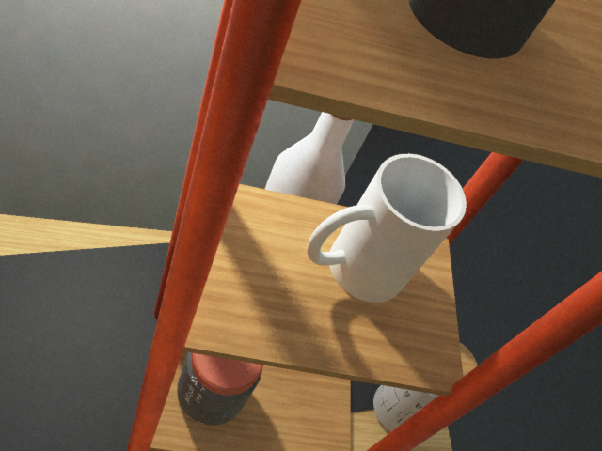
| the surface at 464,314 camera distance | 186.5cm. |
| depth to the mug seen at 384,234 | 44.5cm. |
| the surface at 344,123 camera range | 58.1cm. |
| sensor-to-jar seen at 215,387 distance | 59.0cm. |
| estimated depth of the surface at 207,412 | 63.3cm. |
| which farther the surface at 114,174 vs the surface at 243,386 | The surface at 114,174. |
